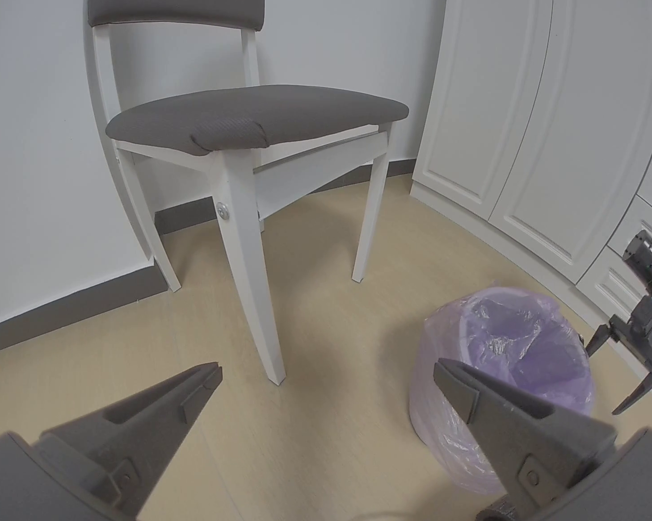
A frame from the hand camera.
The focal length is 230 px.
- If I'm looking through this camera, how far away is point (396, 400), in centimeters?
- Looks like 39.5 cm.
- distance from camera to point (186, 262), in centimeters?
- 62.4 cm, roughly.
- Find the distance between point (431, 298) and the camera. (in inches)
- Close to 23.3 in.
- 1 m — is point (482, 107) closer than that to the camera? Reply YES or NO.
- YES
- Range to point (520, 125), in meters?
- 0.536 m.
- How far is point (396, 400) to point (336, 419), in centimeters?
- Just about 11.9 cm.
